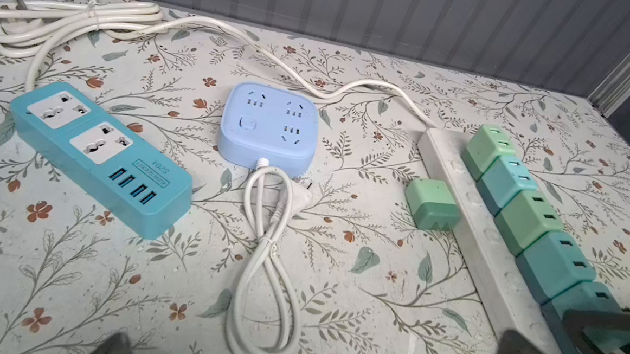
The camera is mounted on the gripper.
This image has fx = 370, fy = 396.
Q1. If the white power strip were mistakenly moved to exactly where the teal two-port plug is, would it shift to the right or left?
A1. left

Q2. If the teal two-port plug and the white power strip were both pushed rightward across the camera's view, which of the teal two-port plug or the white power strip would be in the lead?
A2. the white power strip

